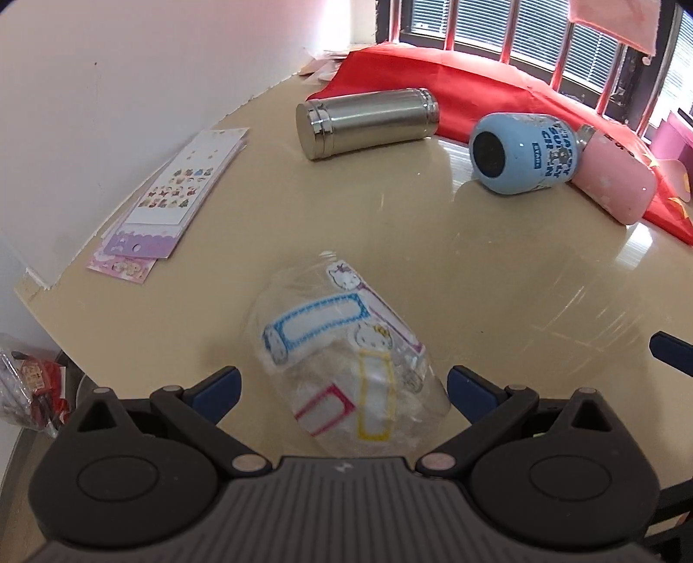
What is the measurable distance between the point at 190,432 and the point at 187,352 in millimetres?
148

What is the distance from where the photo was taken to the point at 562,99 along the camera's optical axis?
1.480ft

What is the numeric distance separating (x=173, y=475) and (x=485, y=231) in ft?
0.912

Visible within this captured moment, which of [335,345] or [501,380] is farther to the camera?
[501,380]

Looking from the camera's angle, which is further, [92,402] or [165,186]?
[165,186]

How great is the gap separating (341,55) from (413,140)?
0.338 m

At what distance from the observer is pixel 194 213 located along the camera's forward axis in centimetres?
27.6

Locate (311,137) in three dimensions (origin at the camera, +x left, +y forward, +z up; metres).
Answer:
(0.034, 0.292, 0.149)

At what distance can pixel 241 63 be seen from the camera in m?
0.387

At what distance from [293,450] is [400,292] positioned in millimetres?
127

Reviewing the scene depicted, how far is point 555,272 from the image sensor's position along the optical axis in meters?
0.238

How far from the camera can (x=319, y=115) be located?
27.9 centimetres

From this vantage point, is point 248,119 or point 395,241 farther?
point 248,119

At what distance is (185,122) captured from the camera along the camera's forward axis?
0.346m

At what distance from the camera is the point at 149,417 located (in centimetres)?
7.9

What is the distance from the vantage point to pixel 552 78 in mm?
507

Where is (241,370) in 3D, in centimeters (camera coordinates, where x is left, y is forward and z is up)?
(6.6, 19.3, -5.0)

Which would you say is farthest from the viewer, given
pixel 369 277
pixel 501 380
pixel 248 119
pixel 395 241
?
pixel 248 119

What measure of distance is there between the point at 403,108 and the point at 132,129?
30.2 cm

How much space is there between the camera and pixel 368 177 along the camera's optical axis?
1.000 feet

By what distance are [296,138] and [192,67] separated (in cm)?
17.9

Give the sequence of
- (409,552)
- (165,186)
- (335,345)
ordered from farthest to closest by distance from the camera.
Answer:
(165,186)
(335,345)
(409,552)

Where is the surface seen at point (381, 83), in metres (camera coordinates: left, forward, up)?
(-0.056, 0.432, 0.323)
